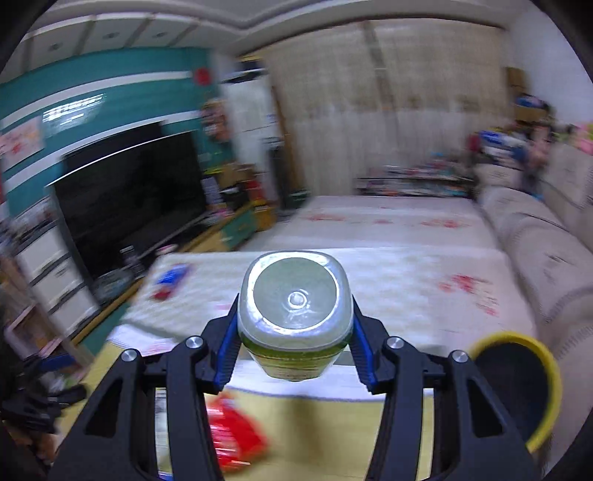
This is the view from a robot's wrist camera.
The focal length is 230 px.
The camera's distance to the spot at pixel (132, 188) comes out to 1.40 meters.
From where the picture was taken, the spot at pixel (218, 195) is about 2.07 meters away.
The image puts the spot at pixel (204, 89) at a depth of 2.05 meters.
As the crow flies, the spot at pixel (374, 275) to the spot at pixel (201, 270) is 0.39 meters.
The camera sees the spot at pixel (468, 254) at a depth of 1.12 meters.
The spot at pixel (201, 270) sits 0.51 meters from the camera.
